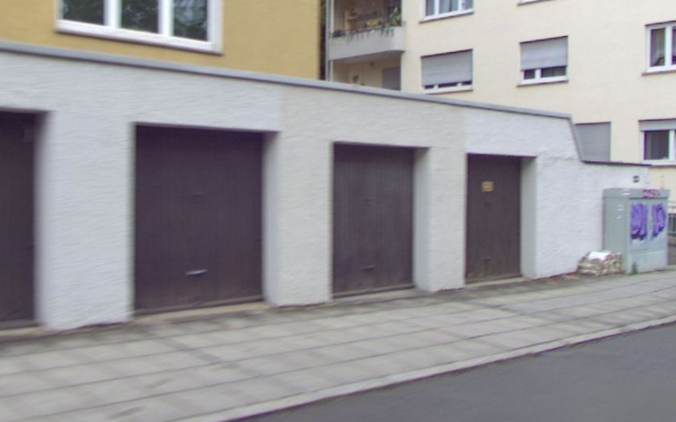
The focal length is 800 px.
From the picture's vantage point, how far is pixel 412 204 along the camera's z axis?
40.0 ft

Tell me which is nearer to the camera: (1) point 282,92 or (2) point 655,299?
(1) point 282,92

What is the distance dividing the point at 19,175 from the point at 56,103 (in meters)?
0.78

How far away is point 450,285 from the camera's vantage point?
12.4 m

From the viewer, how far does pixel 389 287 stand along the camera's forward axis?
38.6ft

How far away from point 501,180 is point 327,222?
4649mm

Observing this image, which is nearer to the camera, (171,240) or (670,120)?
(171,240)

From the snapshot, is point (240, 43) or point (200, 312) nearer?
point (200, 312)

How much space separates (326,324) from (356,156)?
2.92m

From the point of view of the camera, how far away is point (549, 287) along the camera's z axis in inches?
530

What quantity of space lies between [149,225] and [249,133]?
181 cm

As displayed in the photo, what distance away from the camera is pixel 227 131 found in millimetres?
9487

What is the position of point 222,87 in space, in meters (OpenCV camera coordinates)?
(-1.33, -1.37, 9.06)

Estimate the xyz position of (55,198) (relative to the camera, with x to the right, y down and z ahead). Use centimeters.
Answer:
(-275, -12, 750)

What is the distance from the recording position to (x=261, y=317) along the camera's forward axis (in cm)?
918

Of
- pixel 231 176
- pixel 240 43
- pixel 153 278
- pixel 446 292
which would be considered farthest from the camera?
pixel 240 43

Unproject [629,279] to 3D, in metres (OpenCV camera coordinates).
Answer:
(4.98, 1.14, 14.78)

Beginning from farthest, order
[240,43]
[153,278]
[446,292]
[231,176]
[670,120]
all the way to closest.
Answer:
[670,120] > [240,43] > [446,292] > [231,176] > [153,278]

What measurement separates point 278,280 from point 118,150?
109 inches

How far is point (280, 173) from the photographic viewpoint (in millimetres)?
9816

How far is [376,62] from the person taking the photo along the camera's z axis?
36234mm

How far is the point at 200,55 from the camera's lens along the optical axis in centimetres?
1249

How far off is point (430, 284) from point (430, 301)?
1021 mm
